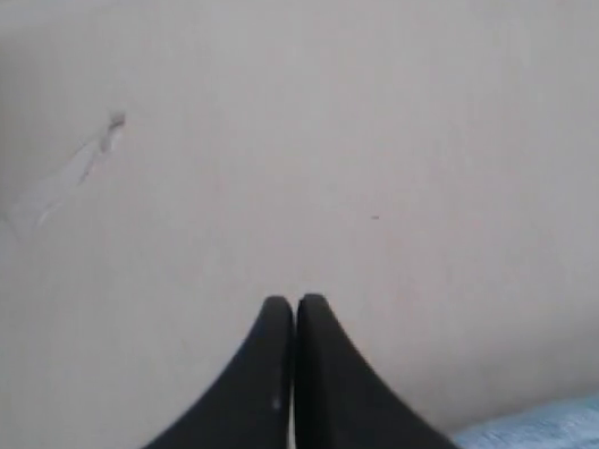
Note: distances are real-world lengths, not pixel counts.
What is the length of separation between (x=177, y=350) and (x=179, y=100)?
113 millimetres

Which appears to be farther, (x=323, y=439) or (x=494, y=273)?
(x=494, y=273)

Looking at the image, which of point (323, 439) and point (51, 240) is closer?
point (323, 439)

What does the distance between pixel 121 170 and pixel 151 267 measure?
0.047m

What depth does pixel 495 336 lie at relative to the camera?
0.749 ft

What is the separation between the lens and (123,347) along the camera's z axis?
24.2 centimetres

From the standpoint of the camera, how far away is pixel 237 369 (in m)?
0.087

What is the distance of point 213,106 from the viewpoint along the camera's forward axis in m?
0.258

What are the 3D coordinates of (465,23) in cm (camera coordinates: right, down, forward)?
(7.6, -9.2, 25.2)

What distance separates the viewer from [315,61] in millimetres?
257

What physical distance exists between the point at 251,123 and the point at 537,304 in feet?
0.471

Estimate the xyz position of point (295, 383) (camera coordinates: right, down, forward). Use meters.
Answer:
(-0.001, 0.029, 0.106)

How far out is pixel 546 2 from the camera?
250 millimetres

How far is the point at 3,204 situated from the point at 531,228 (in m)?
0.234

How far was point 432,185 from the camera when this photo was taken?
241 millimetres

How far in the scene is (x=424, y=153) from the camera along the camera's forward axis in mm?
243

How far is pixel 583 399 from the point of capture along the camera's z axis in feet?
0.719

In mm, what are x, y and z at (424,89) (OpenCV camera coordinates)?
(56, -61, 249)

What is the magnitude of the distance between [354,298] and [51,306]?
0.432 feet

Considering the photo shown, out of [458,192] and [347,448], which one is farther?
[458,192]

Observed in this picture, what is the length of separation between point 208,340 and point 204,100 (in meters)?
0.109
